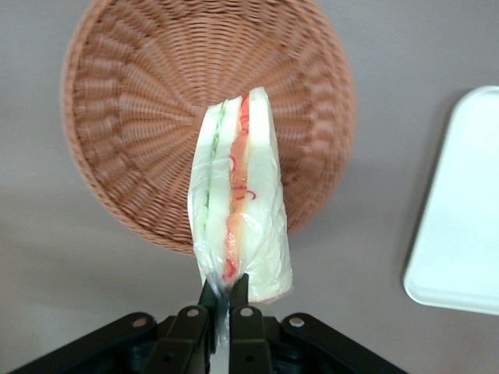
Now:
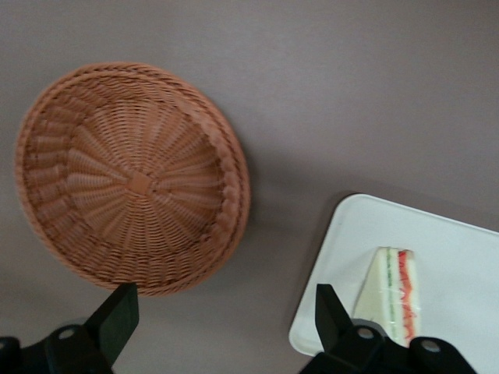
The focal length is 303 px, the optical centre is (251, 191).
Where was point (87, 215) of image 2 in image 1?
[149, 173]
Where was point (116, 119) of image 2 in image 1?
[171, 45]
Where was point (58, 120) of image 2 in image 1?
[105, 55]
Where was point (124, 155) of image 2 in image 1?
[185, 88]
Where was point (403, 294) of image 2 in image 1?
out of view
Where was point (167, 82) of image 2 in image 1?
out of view
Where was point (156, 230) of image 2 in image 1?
hidden
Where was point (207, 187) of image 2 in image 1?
[290, 112]
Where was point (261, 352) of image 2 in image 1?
[368, 310]
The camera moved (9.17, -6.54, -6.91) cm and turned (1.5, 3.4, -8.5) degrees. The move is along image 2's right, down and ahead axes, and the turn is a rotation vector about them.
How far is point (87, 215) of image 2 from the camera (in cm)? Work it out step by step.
Match in image 1: (149, 173)
Lens distortion: small
With the camera's turn undone = (149, 173) rotated by (-1.5, -3.4, 8.5) degrees = (132, 164)
Disparity in y = 164 − 215 = -51 px
Pixels from centre = 164 − 191 = -27 px
Depth = (focal length × move down − pixels from centre × move ahead) ÷ disparity = (303 × (-6.54) − (-27) × (-6.91)) ÷ (-51) = (-1981.62 − 186.57) ÷ (-51) = -2168.19 ÷ (-51) = 42.5 cm
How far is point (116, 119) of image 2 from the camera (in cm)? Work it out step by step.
Match in image 1: (171, 45)
Lens distortion: small
With the camera's turn undone = (171, 45) rotated by (-1.5, -3.4, 8.5) degrees = (175, 41)
Disparity in y = 41 − 119 = -78 px
Pixels from centre = 41 − 191 = -150 px
Depth = (focal length × move down − pixels from centre × move ahead) ÷ disparity = (303 × (-6.54) − (-150) × (-6.91)) ÷ (-78) = (-1981.62 − 1036.5) ÷ (-78) = -3018.12 ÷ (-78) = 38.7 cm
